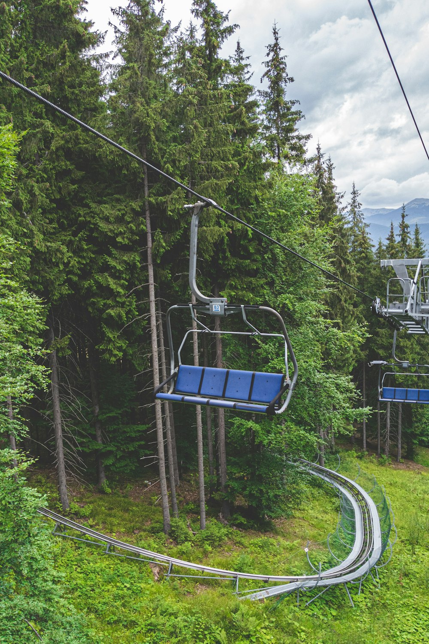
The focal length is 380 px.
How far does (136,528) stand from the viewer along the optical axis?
449 inches

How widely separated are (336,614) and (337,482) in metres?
8.39

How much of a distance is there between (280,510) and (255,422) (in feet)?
10.6

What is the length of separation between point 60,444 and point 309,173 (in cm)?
1235

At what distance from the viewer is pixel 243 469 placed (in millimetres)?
12828

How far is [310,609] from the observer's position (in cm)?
905

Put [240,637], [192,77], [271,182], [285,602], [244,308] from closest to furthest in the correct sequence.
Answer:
[244,308]
[240,637]
[285,602]
[192,77]
[271,182]

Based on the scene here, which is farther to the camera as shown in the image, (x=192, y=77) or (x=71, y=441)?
(x=71, y=441)

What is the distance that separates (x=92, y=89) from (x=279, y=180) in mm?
6689

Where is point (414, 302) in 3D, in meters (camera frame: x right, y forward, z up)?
(5.10, 9.62, 0.49)

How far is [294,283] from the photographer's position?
43.9ft

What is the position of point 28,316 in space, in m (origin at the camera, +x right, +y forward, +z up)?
(-3.80, 7.73, 0.11)

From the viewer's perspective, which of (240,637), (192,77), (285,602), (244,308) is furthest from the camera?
(192,77)

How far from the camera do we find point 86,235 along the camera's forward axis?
35.1 ft

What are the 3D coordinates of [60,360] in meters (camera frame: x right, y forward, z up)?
(-5.29, 12.98, -1.33)

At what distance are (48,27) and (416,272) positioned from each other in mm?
11769

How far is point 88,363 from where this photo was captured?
1430 cm

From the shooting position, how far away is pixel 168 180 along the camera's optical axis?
11.0 m

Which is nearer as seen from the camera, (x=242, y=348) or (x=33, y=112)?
(x=33, y=112)

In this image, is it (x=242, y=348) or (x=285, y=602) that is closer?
(x=285, y=602)

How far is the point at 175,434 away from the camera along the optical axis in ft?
51.4

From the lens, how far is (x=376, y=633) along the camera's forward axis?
27.6 ft

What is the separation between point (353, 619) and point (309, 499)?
23.7ft
